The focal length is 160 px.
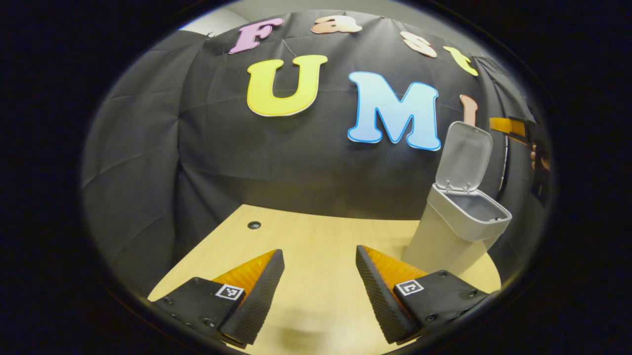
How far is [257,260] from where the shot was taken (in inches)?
4.36

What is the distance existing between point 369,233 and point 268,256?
58.1 centimetres

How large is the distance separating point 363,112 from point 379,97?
0.327ft

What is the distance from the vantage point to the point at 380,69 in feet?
1.442

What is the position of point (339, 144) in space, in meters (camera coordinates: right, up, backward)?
(0.090, 0.156, -0.563)

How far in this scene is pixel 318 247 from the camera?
53.3cm

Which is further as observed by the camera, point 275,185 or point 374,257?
point 275,185

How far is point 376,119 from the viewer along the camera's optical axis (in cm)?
51.3

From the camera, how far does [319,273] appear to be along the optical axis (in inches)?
16.24

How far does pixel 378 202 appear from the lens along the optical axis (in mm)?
609

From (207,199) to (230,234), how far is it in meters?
0.313

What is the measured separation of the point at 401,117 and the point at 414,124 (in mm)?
61

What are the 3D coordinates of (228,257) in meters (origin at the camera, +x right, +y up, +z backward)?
(-0.300, -0.296, -0.424)

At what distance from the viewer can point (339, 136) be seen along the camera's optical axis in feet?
1.825

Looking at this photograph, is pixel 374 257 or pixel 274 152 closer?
pixel 374 257

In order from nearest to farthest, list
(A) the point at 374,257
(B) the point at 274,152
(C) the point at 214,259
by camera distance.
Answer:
(A) the point at 374,257
(C) the point at 214,259
(B) the point at 274,152

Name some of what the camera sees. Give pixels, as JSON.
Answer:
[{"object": "grey garbage bin", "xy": [456, 231]}]

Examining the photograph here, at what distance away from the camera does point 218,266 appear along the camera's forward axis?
14.58 inches
